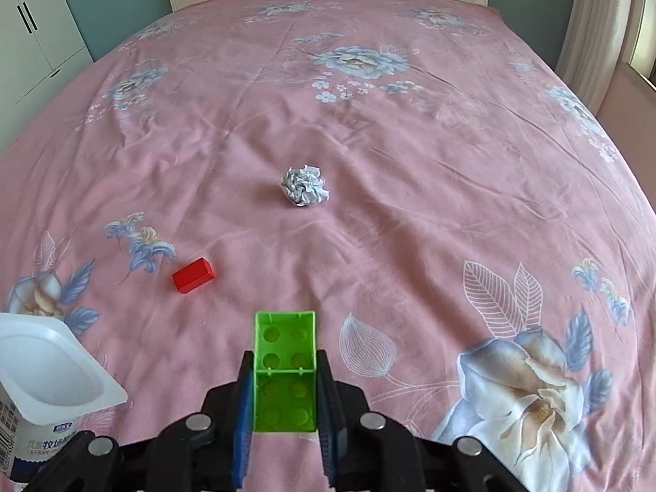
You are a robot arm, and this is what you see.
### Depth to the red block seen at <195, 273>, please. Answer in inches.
Around 13.0 in

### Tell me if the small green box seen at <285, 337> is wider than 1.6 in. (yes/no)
No

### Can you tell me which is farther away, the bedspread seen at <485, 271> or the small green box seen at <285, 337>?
The bedspread

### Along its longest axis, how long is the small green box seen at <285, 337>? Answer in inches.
Around 1.7 in

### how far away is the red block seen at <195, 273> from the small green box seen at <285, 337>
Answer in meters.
Around 0.237 m

